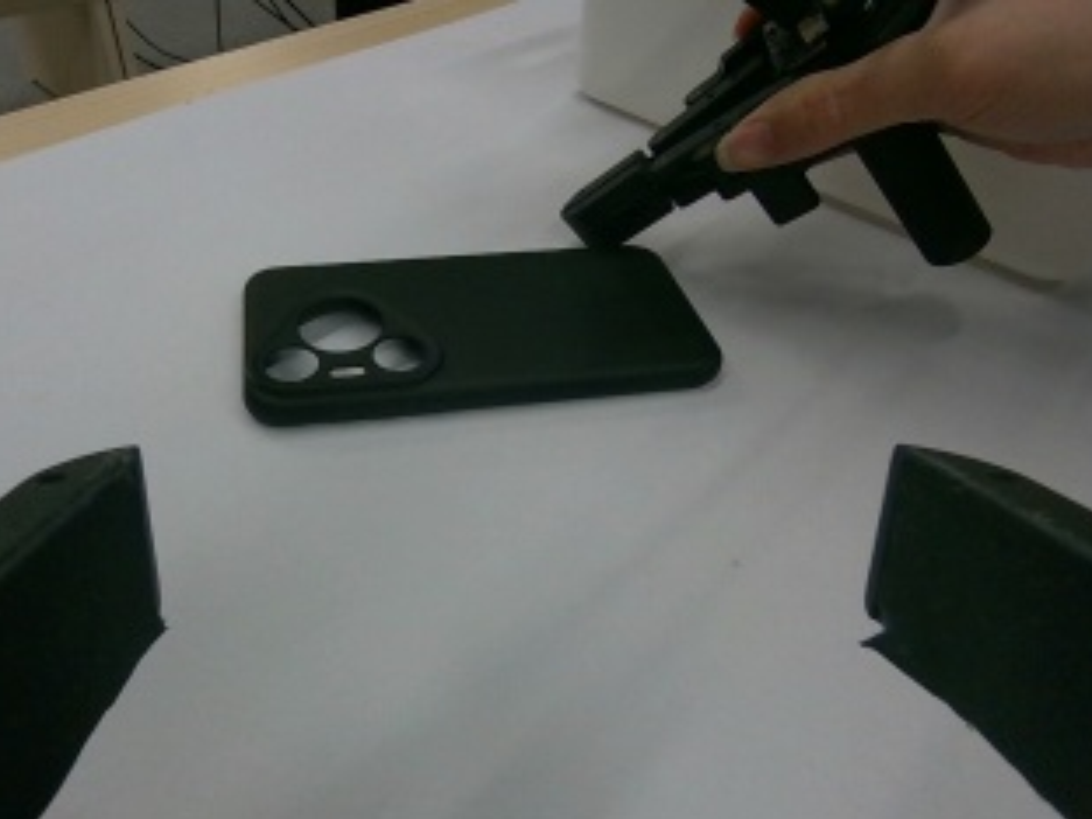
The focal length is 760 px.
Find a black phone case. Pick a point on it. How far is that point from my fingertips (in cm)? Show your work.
Where the fingertips would meet: pixel (516, 470), depth ≈ 11.4 cm
Black phone case: pixel (540, 323), depth ≈ 27.6 cm
Ahead = object depth - fingertip depth = 27.6 - 11.4 = 16.2 cm
Right of the fingertips ≈ 2.3 cm
Down from the fingertips ≈ -4.3 cm
Distance = √(ahead² + right² + down²) = √(16.2² + 2.3² + (-4.3)²) = 16.9 cm
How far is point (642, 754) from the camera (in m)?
0.180
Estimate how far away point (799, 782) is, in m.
0.178
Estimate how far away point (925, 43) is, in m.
0.213
